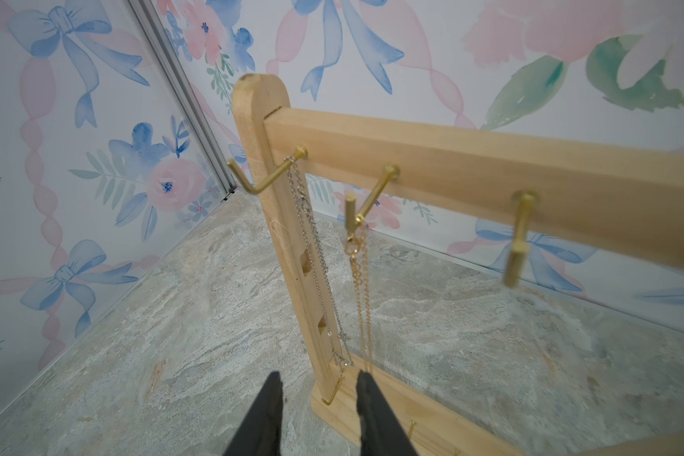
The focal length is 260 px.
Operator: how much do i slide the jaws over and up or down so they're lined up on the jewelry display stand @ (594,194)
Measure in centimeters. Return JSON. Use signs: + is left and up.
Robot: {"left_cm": -6.7, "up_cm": 6.7}
